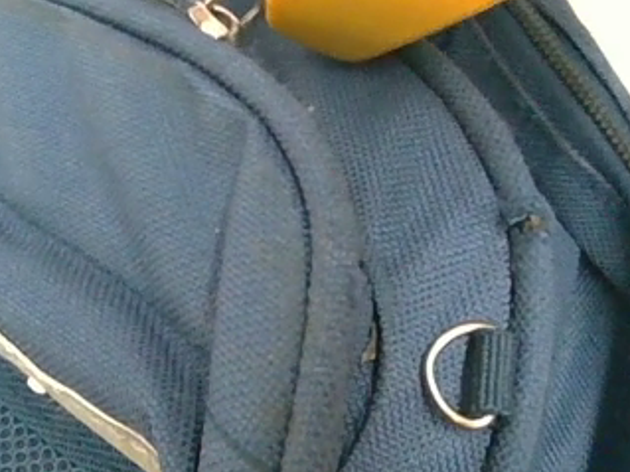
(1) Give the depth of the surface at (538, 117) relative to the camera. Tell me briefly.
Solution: The depth of the surface at (538, 117) is 12.7 cm.
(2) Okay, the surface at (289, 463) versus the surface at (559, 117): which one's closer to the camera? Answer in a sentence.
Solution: Of the surface at (289, 463) and the surface at (559, 117), the one in front from the camera's view is the surface at (289, 463).
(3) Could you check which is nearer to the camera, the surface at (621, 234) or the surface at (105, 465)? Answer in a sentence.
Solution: Between the surface at (105, 465) and the surface at (621, 234), the nearer to the camera turns out to be the surface at (105, 465).
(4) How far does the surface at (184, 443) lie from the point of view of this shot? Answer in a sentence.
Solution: The surface at (184, 443) has a depth from the camera of 8.0 cm.
